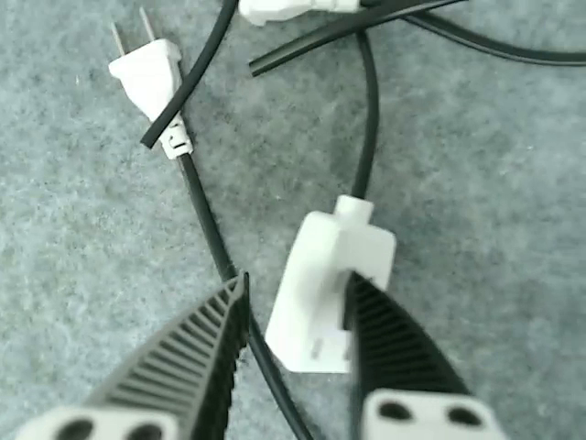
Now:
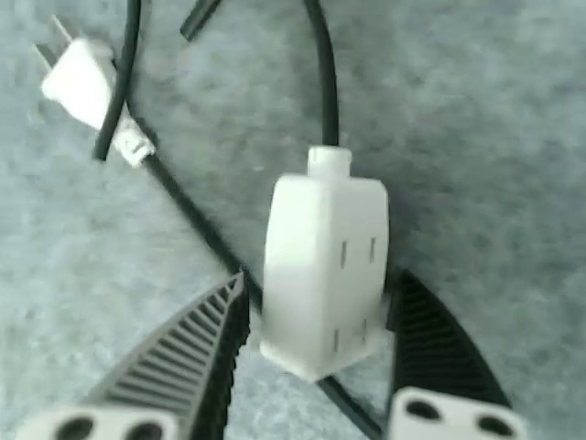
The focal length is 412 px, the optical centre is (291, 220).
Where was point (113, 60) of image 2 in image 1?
[179, 63]
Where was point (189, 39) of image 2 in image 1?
[254, 74]
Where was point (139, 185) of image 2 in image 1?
[162, 173]
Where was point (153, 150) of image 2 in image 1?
[190, 151]
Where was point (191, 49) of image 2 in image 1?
[252, 82]
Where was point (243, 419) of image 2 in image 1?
hidden
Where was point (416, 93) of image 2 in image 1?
[416, 184]
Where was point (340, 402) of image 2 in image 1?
[279, 404]
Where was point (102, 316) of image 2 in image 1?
[84, 275]
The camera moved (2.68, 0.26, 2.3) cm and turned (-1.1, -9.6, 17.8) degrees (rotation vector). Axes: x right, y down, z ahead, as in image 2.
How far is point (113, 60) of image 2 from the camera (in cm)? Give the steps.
In image 1: (179, 63)
Lens distortion: small
With the camera's turn undone = (179, 63) rotated by (1.1, 9.6, -17.8) degrees = (207, 90)
Disparity in x = 207 − 113 = 94 px
Pixels from centre = 207 − 291 = -84 px
Depth = (focal length × move right − pixels from centre × move ahead) / disparity = (412 × 2.68 − (-84) × 2.3) / 94 = (1104.16 − (-193.2)) / 94 = 1297.36 / 94 = 13.8 cm
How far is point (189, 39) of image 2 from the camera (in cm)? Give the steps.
In image 1: (254, 74)
Lens distortion: small
With the camera's turn undone = (254, 74) rotated by (1.1, 9.6, -17.8) degrees = (278, 74)
Disparity in x = 278 − 189 = 89 px
Pixels from centre = 278 − 291 = -13 px
Depth = (focal length × move right − pixels from centre × move ahead) / disparity = (412 × 2.68 − (-13) × 2.3) / 89 = (1104.16 − (-29.9)) / 89 = 1134.06 / 89 = 12.7 cm
